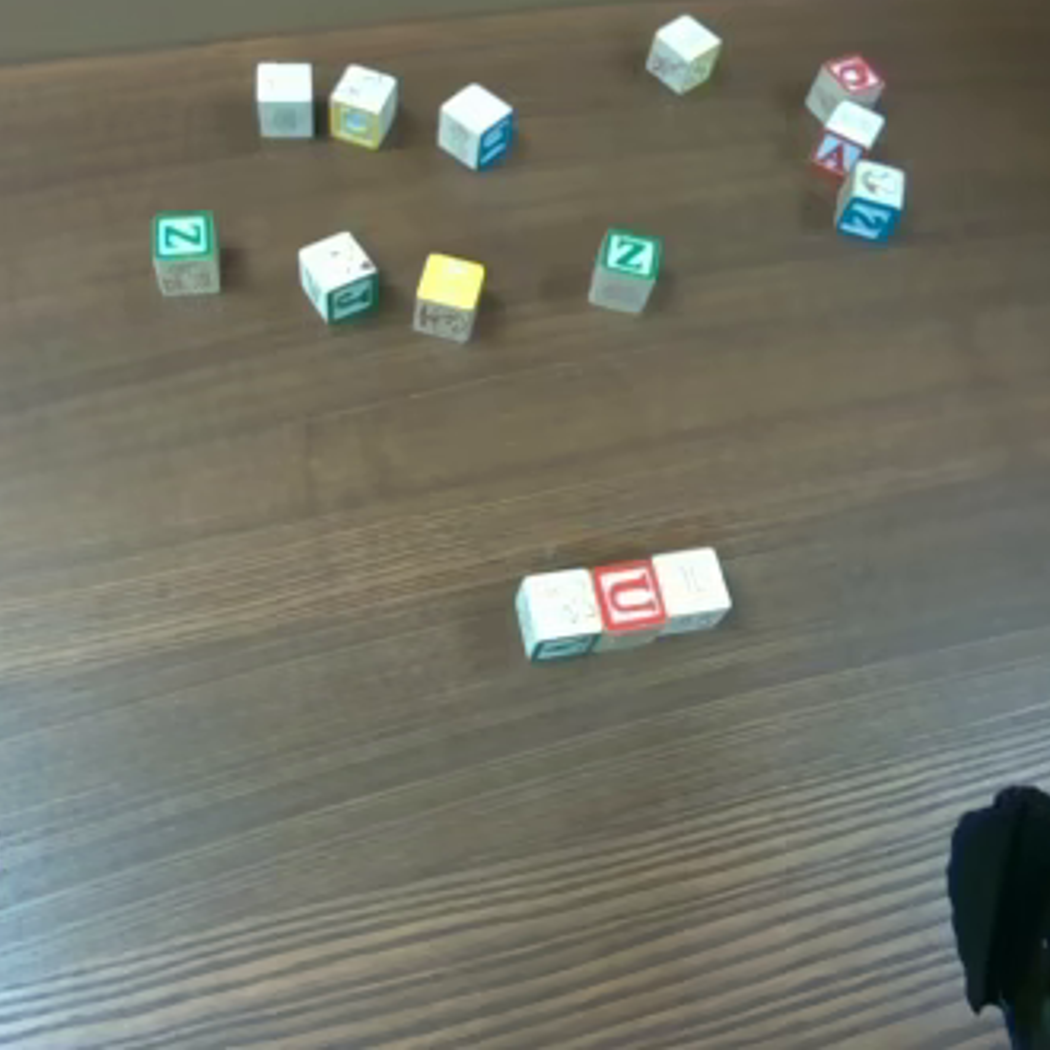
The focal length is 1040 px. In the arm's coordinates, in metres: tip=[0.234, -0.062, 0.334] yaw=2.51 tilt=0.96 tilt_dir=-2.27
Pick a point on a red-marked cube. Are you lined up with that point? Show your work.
Red-marked cube: at (625, 583)
Where the gripper would land if lowered vertically: (395, 991)
Offset right in the image ≈ 0.093 m
Offset up in the image ≈ 0.164 m
Image right, in the arm's axes = (cos(yaw), sin(yaw)) = (cos(2.51), sin(2.51)) = (-0.807, 0.590)
Image up, in the arm's axes = (-sin(yaw), cos(yaw)) = (-0.590, -0.807)
Move = offset right × image right + offset up × image up = 0.093 × (-0.807, 0.590) + 0.164 × (-0.590, -0.807) = (-0.172, -0.077) m
Goal = tip + move = (0.234, -0.062) + (-0.172, -0.077) = (0.062, -0.139) m
Distance to move = √((-0.172)² + (-0.077)²) = 0.188 m
Lined up (within 0.02 m)? 0.188 ≥ 0.02, so no
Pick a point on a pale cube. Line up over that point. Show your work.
Pale cube: at (555, 593)
Where the gripper would land if lowered vertically: (395, 991)
Offset right in the image ≈ 0.062 m
Offset up in the image ≈ 0.158 m
Image right, in the arm's axes = (cos(yaw), sin(yaw)) = (cos(2.51), sin(2.51)) = (-0.807, 0.590)
Image up, in the arm's axes = (-sin(yaw), cos(yaw)) = (-0.590, -0.807)
Move = offset right × image right + offset up × image up = 0.062 × (-0.807, 0.590) + 0.158 × (-0.590, -0.807) = (-0.143, -0.091) m
Goal = tip + move = (0.234, -0.062) + (-0.143, -0.091) = (0.091, -0.153) m
Distance to move = √((-0.143)² + (-0.091)²) = 0.169 m
Lined up before moving (within 0.02 m)? 0.169 ≥ 0.02, so no
